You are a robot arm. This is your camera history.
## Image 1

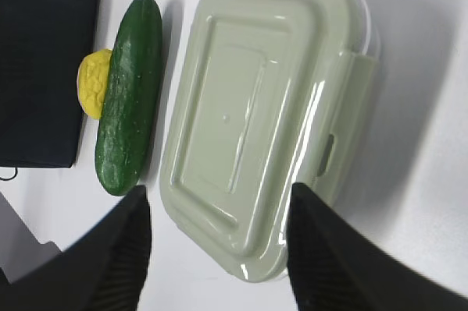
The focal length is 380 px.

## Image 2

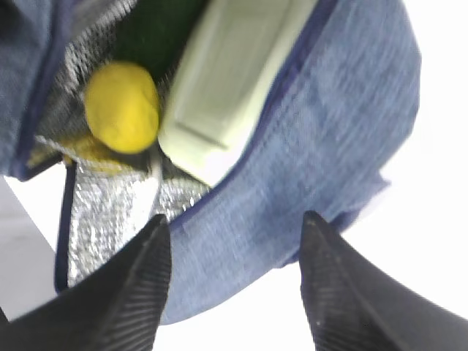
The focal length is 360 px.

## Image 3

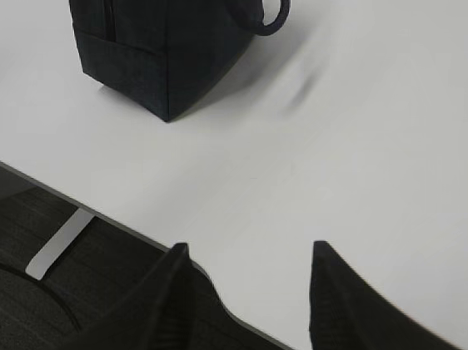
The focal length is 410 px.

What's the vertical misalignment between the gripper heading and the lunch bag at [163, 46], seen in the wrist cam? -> 3.3cm up
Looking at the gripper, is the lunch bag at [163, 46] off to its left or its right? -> Left
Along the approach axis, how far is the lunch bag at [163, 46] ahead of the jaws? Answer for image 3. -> ~30.1cm
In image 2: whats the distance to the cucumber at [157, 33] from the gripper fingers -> ~17.3cm
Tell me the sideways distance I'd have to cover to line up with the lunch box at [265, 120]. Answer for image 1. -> 2.2cm to the right
